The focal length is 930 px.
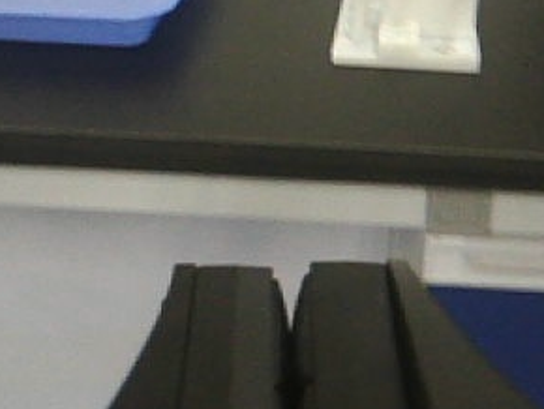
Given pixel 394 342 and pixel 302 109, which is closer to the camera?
pixel 394 342

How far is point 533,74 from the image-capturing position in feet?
2.012

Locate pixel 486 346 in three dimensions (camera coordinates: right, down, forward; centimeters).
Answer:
(13.8, 9.0, 61.3)

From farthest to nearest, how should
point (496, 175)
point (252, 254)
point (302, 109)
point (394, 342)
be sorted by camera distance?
1. point (252, 254)
2. point (302, 109)
3. point (496, 175)
4. point (394, 342)

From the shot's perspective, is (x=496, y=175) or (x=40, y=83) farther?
(x=40, y=83)

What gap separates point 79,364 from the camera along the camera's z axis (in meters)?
1.137

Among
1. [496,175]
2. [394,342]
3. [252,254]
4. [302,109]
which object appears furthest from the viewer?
[252,254]

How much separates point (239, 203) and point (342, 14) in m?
0.211

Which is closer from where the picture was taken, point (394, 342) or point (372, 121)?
point (394, 342)

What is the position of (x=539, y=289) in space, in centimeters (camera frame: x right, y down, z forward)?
(16.6, 5.2, 58.8)

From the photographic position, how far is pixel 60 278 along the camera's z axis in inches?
42.35

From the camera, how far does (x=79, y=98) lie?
58.4 cm

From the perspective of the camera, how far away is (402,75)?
613 millimetres

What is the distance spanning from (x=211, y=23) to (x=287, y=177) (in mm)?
198

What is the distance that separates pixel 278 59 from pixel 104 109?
133 millimetres

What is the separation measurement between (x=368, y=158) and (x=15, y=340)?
0.718 metres

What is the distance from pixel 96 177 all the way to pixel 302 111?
5.14 inches

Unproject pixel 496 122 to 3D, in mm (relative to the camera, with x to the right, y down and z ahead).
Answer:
(135, -49, 553)

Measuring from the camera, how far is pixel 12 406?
118.2 cm

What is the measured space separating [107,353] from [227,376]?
1.052 metres

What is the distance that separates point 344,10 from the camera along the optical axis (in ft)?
2.310

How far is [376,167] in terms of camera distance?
0.534m

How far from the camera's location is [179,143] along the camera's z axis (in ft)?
1.770
